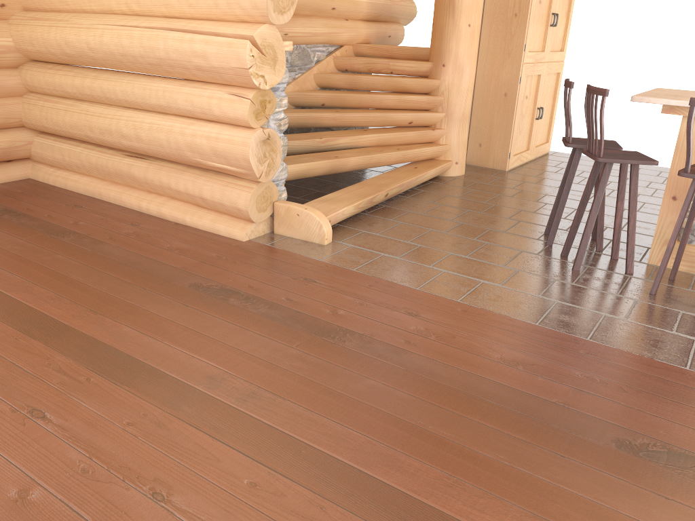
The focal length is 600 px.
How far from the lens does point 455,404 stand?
282 centimetres

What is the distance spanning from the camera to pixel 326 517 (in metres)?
2.13

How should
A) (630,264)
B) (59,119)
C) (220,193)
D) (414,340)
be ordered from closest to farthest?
1. (414,340)
2. (630,264)
3. (220,193)
4. (59,119)

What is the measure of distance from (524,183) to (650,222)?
64.5 inches

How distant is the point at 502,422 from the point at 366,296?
4.67 feet

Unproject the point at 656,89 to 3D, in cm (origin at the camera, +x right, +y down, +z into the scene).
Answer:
(259, -143, 504)

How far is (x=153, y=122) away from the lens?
200 inches

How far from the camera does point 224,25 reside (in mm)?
4458

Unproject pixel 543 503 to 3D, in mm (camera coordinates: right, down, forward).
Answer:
(730, 907, 2243)

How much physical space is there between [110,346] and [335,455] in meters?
1.44

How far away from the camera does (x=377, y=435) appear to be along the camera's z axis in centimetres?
258

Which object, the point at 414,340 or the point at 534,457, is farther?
the point at 414,340

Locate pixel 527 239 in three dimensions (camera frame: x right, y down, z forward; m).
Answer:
(1.54, -0.18, 5.16)

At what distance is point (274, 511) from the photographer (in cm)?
215

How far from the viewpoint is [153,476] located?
7.50 ft

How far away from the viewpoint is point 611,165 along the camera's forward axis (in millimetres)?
4286

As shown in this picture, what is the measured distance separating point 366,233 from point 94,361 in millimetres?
2652

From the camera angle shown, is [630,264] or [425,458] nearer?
[425,458]

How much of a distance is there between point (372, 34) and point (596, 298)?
4898 millimetres

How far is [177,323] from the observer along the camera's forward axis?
3.45 metres

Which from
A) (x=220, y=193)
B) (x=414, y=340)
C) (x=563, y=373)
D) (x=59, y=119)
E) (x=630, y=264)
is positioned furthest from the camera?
(x=59, y=119)

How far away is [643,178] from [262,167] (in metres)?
5.39

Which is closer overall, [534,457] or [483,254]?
[534,457]
